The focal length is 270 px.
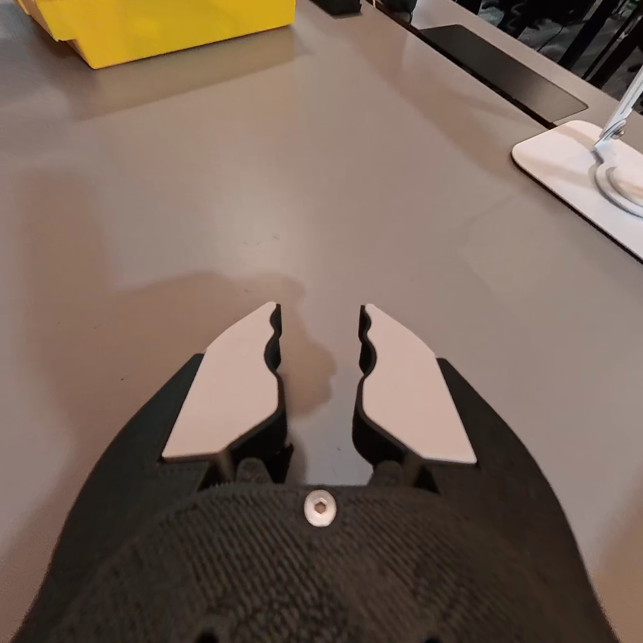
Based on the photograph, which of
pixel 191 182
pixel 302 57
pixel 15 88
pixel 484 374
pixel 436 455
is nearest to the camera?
pixel 436 455

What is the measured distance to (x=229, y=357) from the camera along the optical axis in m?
0.092

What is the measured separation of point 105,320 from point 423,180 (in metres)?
0.284

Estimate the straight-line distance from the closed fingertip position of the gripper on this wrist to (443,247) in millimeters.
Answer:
140

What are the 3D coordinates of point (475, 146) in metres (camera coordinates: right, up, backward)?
(0.169, 0.191, -0.296)

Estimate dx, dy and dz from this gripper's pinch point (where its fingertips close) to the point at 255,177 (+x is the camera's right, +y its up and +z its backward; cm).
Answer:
(-5.7, 11.8, -9.0)

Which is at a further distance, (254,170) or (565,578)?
(254,170)

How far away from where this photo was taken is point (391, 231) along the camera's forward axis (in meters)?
0.226

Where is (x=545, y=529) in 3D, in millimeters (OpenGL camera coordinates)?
(43, -40, -52)

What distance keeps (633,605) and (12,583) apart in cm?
28.5

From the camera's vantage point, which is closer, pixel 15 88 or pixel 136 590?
pixel 136 590

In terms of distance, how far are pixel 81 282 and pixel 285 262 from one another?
0.432ft

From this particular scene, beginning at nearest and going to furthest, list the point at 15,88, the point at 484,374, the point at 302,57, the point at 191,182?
the point at 484,374 < the point at 191,182 < the point at 15,88 < the point at 302,57

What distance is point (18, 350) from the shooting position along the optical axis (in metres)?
0.153

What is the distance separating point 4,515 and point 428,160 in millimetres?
388

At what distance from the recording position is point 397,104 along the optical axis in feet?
1.031

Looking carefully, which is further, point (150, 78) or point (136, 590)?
point (150, 78)

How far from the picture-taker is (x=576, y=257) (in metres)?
0.237

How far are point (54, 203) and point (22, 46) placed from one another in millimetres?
239

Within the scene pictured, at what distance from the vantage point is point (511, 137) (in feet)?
1.024

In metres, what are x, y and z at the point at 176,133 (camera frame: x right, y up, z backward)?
(-0.133, 0.174, -0.249)

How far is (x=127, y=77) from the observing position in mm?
276

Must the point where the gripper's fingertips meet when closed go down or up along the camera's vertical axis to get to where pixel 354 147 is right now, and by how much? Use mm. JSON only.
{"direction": "up", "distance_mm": 167}

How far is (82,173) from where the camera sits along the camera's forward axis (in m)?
0.214

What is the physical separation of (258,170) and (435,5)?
0.541 metres

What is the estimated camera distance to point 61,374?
0.491 ft

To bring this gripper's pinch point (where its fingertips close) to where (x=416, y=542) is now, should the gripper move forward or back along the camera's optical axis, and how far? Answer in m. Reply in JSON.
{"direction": "back", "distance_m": 0.099}
